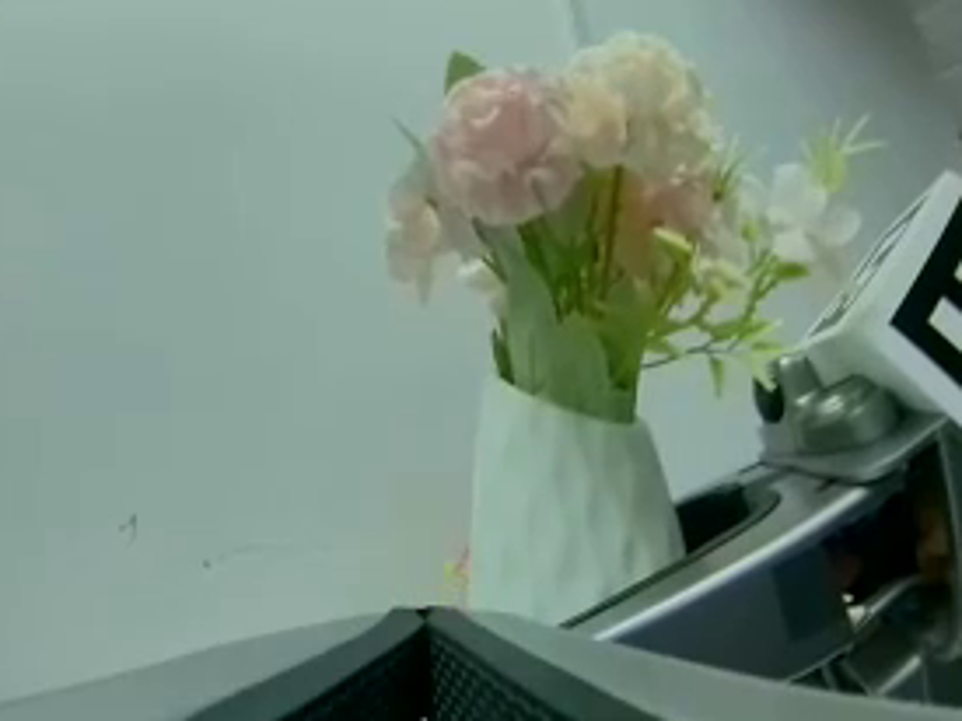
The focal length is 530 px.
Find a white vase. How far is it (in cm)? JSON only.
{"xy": [571, 495], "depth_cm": 14.2}
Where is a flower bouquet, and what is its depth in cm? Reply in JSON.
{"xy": [589, 194], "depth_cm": 13.8}
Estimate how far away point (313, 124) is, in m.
0.48
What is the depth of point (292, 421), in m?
0.43
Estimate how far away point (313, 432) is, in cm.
43.9
